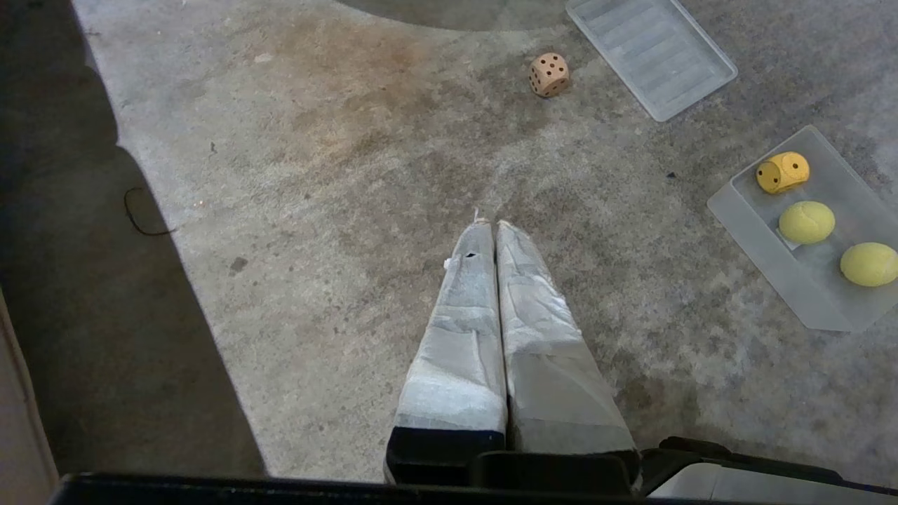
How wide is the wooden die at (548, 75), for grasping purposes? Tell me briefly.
The wooden die at (548, 75) is approximately 2.5 inches in width.
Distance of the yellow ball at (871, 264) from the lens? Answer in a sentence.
The range from the camera to the yellow ball at (871, 264) is 26.1 inches.
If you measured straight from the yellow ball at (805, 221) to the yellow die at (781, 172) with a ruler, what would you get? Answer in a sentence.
In the real scene, the yellow ball at (805, 221) and the yellow die at (781, 172) are separated by 3.3 inches, point to point.
